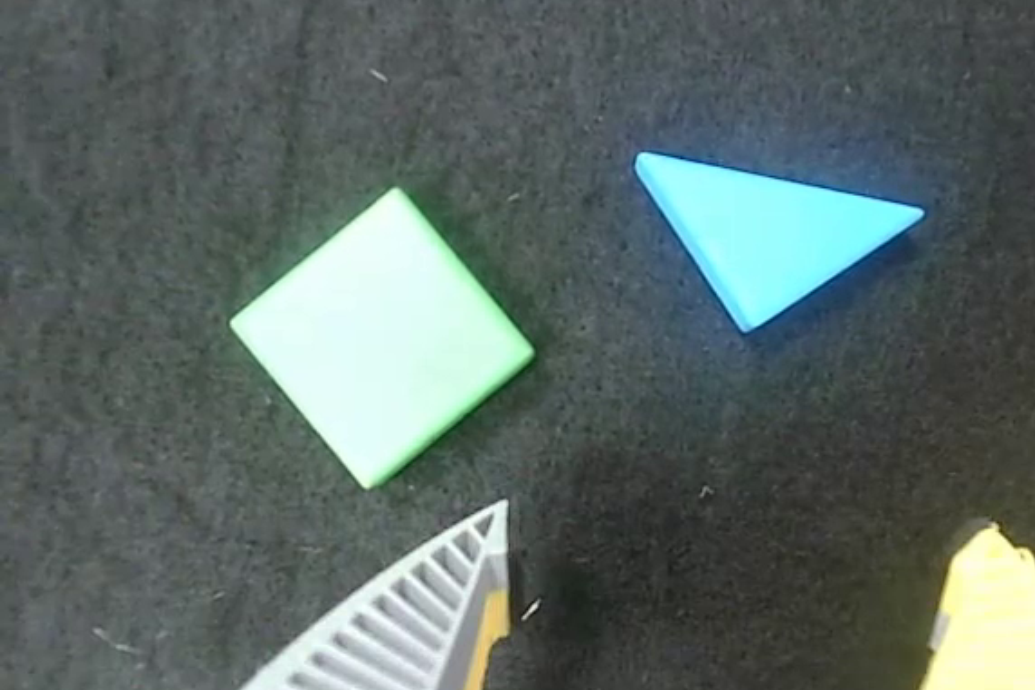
Set the gripper width for the green square: how wide is it?
A. 3.5 centimetres B. 5.1 centimetres
A
The light blue triangle at (778,238) to the green square at (382,334), how far?
A. 28.7 centimetres B. 59.9 centimetres C. 13.7 centimetres D. 6.6 centimetres
D
Report the depth value at the light blue triangle.
A. 13.3 centimetres B. 20.0 centimetres
A
